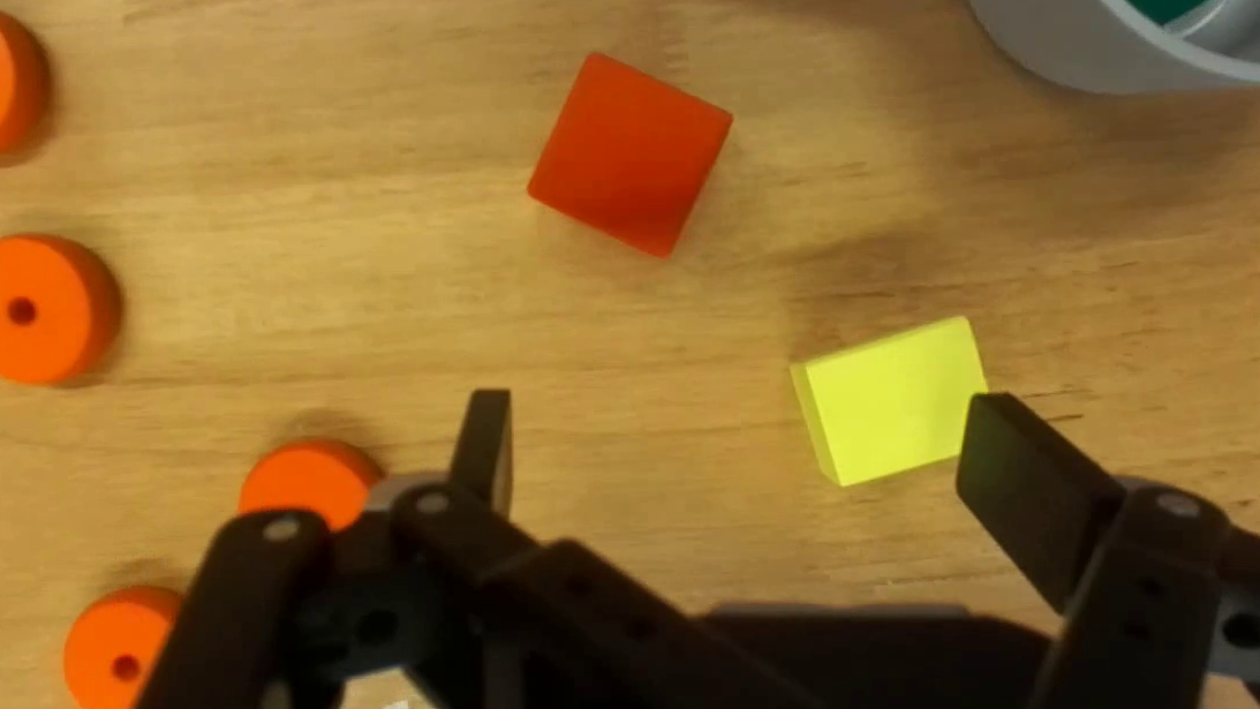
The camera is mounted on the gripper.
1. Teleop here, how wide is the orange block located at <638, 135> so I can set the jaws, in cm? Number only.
3.2
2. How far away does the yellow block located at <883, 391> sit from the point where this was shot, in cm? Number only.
17.5
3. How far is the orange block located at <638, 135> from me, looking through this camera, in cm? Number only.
17.2
